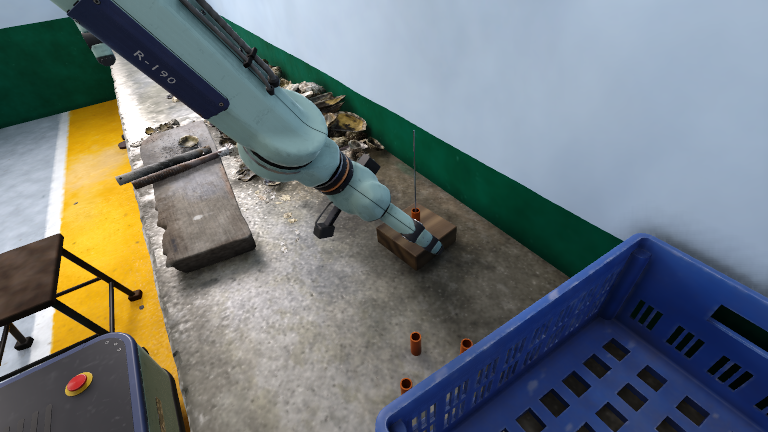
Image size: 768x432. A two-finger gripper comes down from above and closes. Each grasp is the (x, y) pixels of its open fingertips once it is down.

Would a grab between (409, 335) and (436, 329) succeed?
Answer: No

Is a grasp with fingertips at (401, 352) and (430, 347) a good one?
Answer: Yes

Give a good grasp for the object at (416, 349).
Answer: [[402, 349], [430, 352]]

